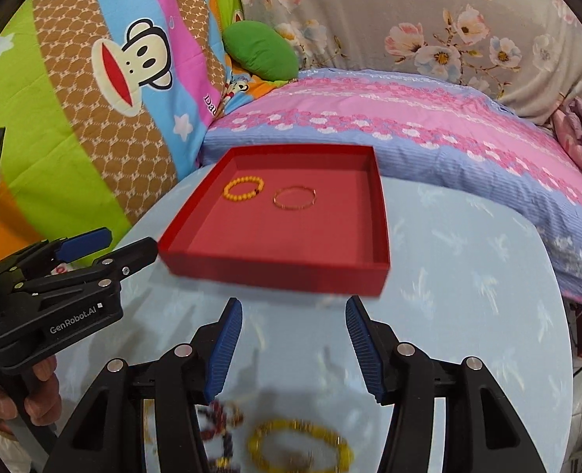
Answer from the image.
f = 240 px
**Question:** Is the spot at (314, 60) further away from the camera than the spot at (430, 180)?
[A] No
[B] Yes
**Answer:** B

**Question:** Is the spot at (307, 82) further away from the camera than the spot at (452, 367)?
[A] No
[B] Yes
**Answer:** B

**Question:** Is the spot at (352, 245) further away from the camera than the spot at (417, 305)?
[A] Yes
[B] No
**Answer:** A

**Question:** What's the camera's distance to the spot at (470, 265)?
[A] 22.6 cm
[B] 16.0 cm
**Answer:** A

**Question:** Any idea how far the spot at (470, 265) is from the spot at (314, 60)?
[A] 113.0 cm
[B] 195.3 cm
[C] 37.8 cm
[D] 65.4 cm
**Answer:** A

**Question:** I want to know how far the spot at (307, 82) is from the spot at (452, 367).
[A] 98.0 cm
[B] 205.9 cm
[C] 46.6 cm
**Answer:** A

